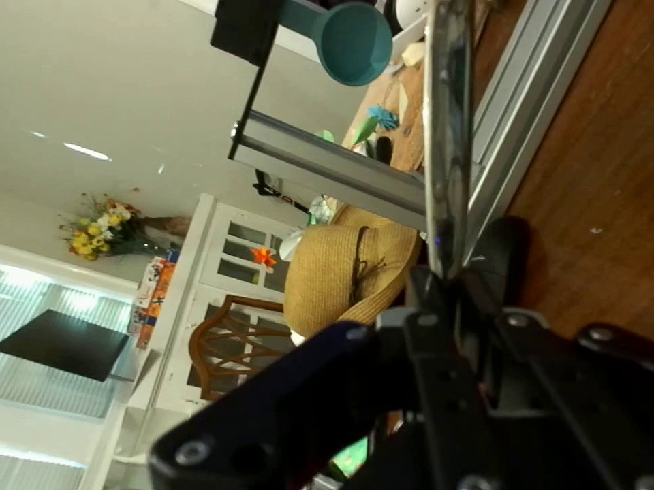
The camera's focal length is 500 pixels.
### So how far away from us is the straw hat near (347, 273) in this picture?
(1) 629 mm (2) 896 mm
1

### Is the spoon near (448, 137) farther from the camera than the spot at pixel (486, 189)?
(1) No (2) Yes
1

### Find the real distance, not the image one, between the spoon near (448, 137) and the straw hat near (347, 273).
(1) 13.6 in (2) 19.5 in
2

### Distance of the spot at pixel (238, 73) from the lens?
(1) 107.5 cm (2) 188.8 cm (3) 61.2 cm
2

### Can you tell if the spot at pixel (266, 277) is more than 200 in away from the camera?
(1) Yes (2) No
2

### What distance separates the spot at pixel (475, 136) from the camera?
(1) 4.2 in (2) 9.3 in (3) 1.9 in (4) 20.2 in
4

